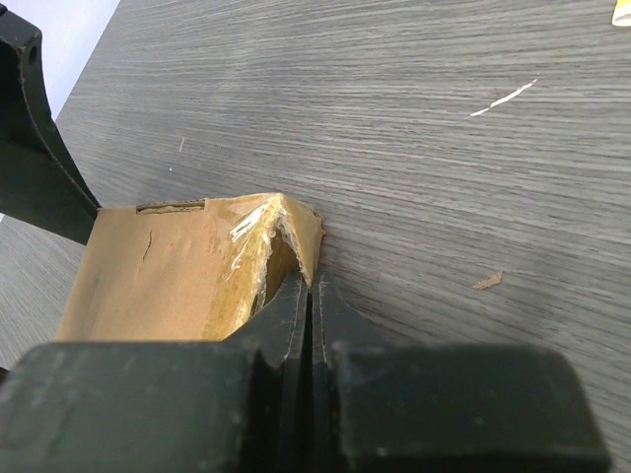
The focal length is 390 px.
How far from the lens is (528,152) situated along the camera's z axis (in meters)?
0.126

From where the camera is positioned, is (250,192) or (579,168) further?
(250,192)

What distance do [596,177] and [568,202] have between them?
0.010m

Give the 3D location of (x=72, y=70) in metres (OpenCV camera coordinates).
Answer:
(-0.271, -0.183, 0.423)

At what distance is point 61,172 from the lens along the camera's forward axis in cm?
18.4

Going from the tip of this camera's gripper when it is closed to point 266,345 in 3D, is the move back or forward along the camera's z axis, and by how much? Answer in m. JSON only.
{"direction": "back", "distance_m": 0.071}

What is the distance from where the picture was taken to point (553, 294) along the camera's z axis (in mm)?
108

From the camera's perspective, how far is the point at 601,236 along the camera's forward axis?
10.7 cm

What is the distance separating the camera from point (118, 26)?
389mm

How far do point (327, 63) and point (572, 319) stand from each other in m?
0.156

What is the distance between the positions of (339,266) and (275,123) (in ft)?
0.300

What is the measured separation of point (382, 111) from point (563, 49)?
0.067 metres

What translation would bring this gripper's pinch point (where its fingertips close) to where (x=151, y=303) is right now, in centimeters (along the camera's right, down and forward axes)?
(-6.5, 1.0, 0.8)

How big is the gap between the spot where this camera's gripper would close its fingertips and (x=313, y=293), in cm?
2.7

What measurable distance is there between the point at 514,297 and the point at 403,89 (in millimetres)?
96

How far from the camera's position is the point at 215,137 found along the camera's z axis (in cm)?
22.6

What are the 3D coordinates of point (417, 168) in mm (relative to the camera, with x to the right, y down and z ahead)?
(38, -26, 146)

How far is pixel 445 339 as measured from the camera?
120 millimetres

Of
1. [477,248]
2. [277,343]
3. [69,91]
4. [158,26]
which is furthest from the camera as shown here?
[69,91]

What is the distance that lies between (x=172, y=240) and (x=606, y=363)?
15.4cm

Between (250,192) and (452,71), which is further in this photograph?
(250,192)

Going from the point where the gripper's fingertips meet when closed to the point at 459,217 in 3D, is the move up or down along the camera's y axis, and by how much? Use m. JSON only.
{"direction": "up", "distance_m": 0.024}

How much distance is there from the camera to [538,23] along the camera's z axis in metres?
0.139

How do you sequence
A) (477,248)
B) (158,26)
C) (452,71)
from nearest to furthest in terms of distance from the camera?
(477,248)
(452,71)
(158,26)

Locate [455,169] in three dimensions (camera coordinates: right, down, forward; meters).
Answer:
(0.050, -0.024, 0.137)

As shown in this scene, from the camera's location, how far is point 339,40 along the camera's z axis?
195 mm
